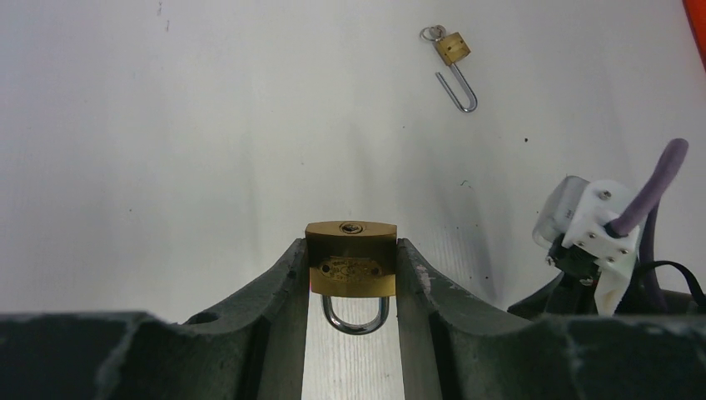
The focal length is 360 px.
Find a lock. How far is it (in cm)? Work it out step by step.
Position in the image: (452, 47)
Edges: (445, 36), (459, 60)
Size in the image = √((459 - 445)² + (60 - 36)²) = 28 px
Real size ≈ 2.9 cm
Distance from the camera = focal length · real size / size in the image = 360 · 2.9 / 28 = 37.3 cm
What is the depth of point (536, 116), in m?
0.408
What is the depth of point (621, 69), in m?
0.475
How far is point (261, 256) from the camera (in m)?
0.284
